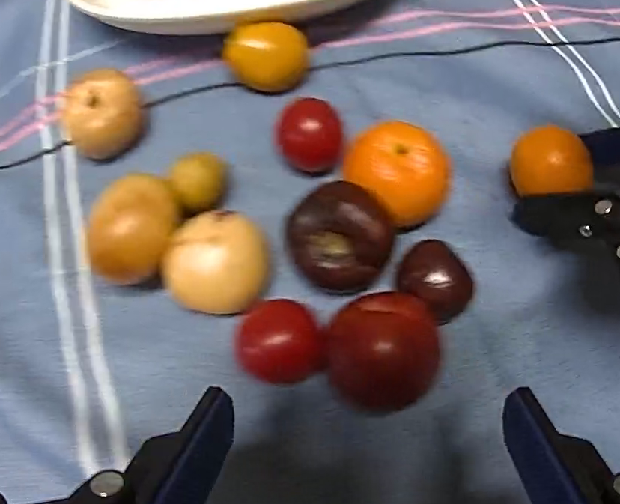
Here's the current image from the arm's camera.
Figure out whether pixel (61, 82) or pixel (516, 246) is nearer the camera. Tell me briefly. Pixel (516, 246) sits closer.
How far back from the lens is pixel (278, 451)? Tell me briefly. About 15.6 cm.
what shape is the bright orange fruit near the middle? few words round, slightly flattened
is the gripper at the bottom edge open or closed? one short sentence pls The gripper is open, with its two fingers wide apart.
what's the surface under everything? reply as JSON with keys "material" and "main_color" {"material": "cloth", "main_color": "blue"}
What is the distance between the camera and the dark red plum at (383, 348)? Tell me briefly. Approximately 14.0 cm.
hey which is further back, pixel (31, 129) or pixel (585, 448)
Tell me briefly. pixel (31, 129)
